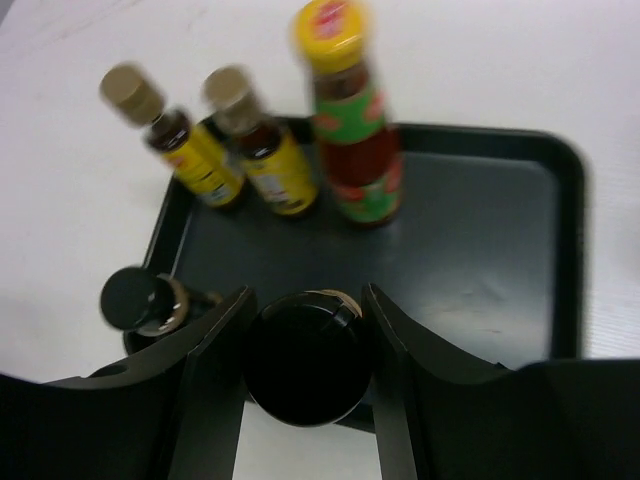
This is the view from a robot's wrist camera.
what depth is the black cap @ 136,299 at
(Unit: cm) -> 23.6 centimeters, roughly.
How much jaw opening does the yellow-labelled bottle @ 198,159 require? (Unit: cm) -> Best guess: 3.1 centimeters.
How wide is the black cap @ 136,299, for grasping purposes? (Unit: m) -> I'd say 0.044 meters.
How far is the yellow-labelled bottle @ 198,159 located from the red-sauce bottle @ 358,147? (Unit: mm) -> I'd say 131 millimeters.
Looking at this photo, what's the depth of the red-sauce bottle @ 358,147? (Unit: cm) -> Approximately 22.0 centimeters.
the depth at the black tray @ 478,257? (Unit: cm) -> Looks like 30.7 centimeters.
